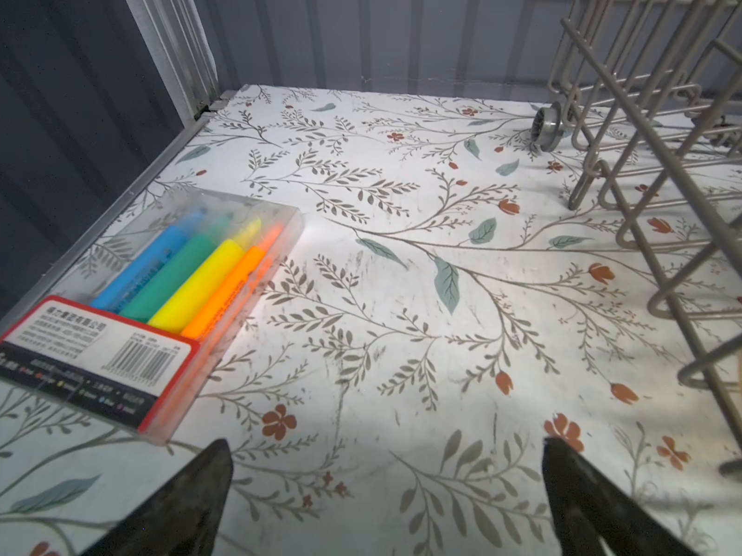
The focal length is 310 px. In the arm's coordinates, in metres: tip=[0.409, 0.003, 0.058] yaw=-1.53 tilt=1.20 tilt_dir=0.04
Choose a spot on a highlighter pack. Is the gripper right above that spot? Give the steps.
Highlighter pack: at (118, 346)
Spot straight below the gripper: (385, 489)
Gap right in the image ≈ -0.122 m
Gap up in the image ≈ 0.051 m
Image right, in the arm's axes = (cos(yaw), sin(yaw)) = (cos(-1.53), sin(-1.53)) = (0.041, -0.999)
Image up, in the arm's axes = (-sin(yaw), cos(yaw)) = (0.999, 0.041)
Move = gap right × image right + gap up × image up = -0.122 × (0.041, -0.999) + 0.051 × (0.999, 0.041) = (0.046, 0.124) m
Goal = tip + move = (0.409, 0.003) + (0.046, 0.124) = (0.455, 0.127) m
Distance to move = √(0.046² + 0.124²) = 0.132 m
Lined up (within 0.02 m)? 0.132 ≥ 0.02, so no
